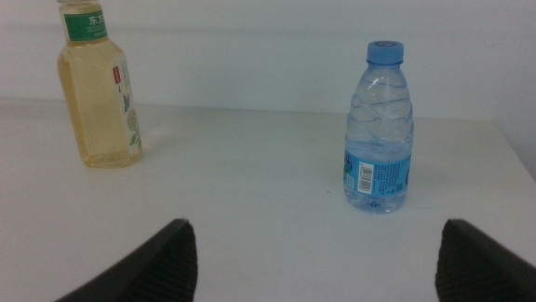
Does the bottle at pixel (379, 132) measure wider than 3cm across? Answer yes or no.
yes

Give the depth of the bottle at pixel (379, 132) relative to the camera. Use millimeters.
382mm

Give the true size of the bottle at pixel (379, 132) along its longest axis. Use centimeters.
16.3cm

